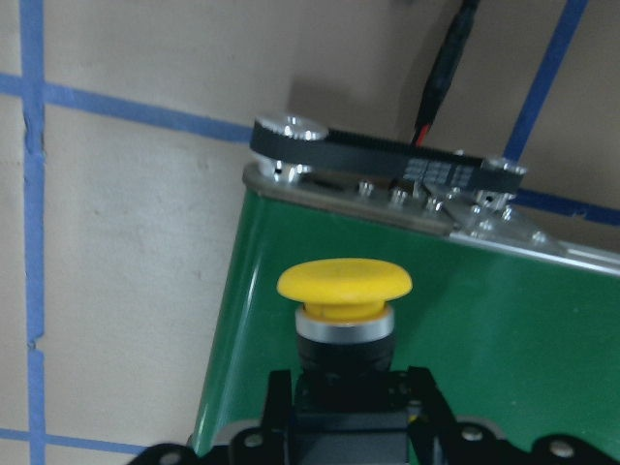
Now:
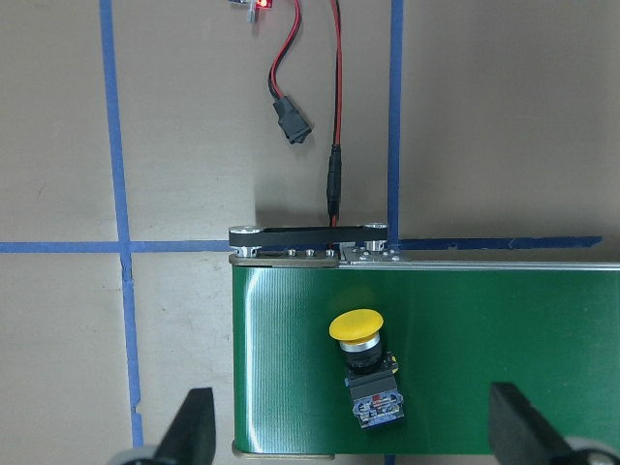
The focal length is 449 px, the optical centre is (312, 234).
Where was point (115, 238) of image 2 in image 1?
[16, 70]
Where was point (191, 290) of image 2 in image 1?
[150, 191]
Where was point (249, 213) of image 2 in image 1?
[279, 83]
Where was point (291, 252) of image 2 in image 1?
[363, 188]
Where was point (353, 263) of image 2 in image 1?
[474, 236]
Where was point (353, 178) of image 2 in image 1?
[477, 65]
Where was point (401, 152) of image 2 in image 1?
[574, 40]
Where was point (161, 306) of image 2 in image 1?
[93, 207]
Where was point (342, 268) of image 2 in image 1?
[452, 241]
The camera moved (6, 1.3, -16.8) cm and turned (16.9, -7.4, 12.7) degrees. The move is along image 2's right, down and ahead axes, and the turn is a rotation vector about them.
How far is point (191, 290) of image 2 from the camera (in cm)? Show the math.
Same point in image 1: (150, 191)
Lens distortion: small
Corrected for the turn = (150, 191) rotated by (-16.9, 7.4, -12.7) degrees = (219, 353)
Shift in y = 353 − 290 = 63 px
Pixels from centre = 353 − 234 = 119 px
Depth = (focal length × move down − pixels from centre × move ahead) ÷ shift = (449 × 1.3 − 119 × (-16.8)) ÷ 63 = (583.7 − (-1999.2)) ÷ 63 = 2582.9 ÷ 63 = 41.0 cm
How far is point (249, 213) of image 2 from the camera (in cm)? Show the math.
Same point in image 1: (279, 83)
Lens distortion: small
Corrected for the turn = (279, 83) rotated by (-16.9, 7.4, -12.7) degrees = (321, 224)
Shift in x = 321 − 249 = 72 px
Pixels from centre = 321 − 312 = 9 px
Depth = (focal length × move right − pixels from centre × move ahead) ÷ shift = (449 × 6 − 9 × (-16.8)) ÷ 72 = (2694 − (-151.2)) ÷ 72 = 2845.2 ÷ 72 = 39.5 cm
